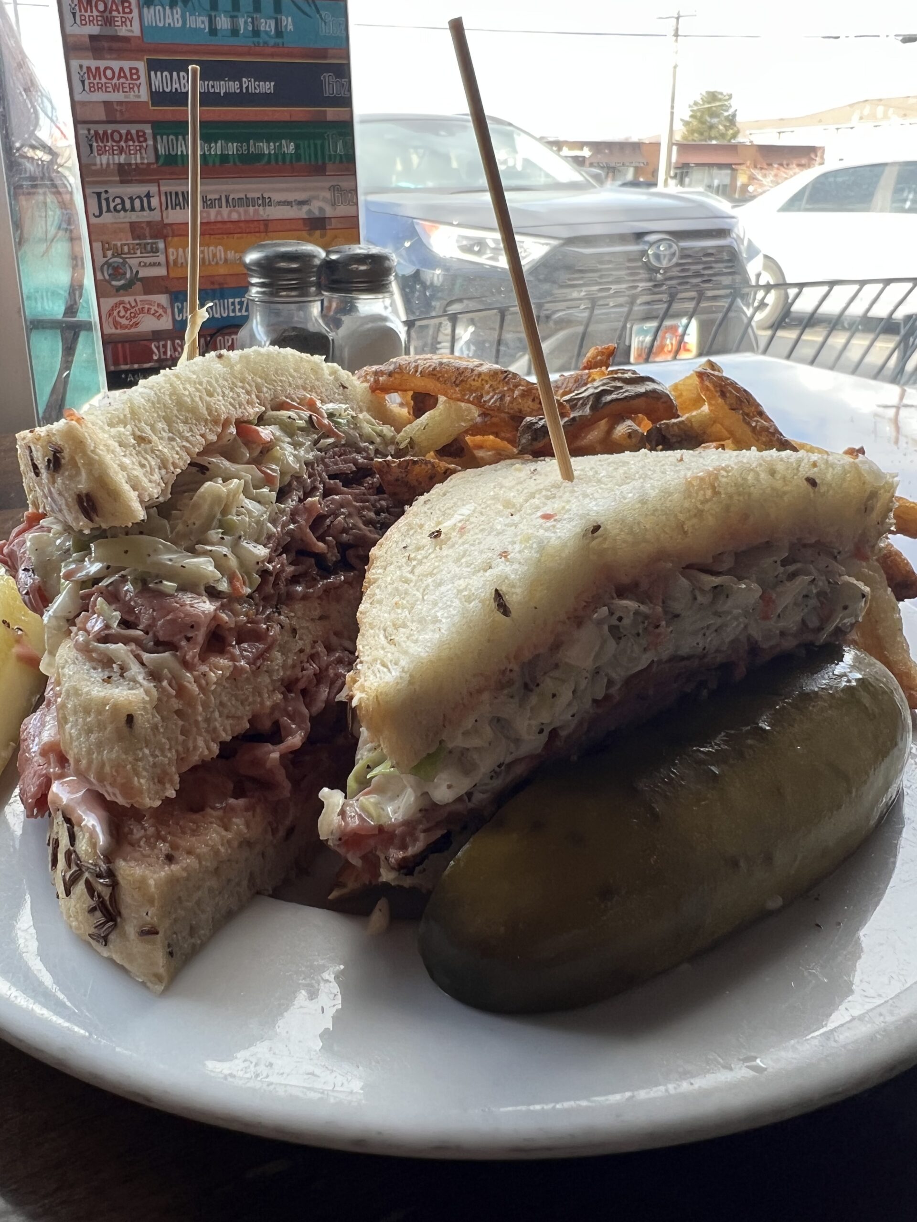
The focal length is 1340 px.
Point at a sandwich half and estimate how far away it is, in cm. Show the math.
Pixel: (579, 622)
Opposite edges: (324, 793), (867, 461)
Size in the image = √((867 - 324)² + (793 - 461)²) = 636 px
Real size ≈ 13.3 cm
Distance from the camera = focal length · real size / size in the image = 1340 · 13.3 / 636 = 28.0 cm
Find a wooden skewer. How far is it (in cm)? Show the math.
Pixel: (511, 248)
Opposite edges: (456, 17), (570, 479)
Size in the image = √((570 - 456)² + (479 - 17)²) = 476 px
Real size ≈ 10.2 cm
Distance from the camera = focal length · real size / size in the image = 1340 · 10.2 / 476 = 28.7 cm
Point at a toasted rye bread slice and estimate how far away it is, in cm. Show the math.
Pixel: (565, 561)
Opposite edges: (359, 645), (862, 458)
Size in the image = √((862 - 359)² + (645 - 458)²) = 537 px
Real size ≈ 11.3 cm
Distance from the camera = focal length · real size / size in the image = 1340 · 11.3 / 537 = 28.2 cm
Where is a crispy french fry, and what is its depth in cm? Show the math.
Pixel: (457, 383)
Opposite edges: (359, 370), (540, 397)
Size in the image = √((540 - 359)² + (397 - 370)²) = 183 px
Real size ≈ 4.9 cm
Distance from the camera = focal length · real size / size in the image = 1340 · 4.9 / 183 = 35.9 cm
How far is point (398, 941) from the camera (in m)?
0.26
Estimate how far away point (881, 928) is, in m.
0.26
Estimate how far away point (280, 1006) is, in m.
0.24
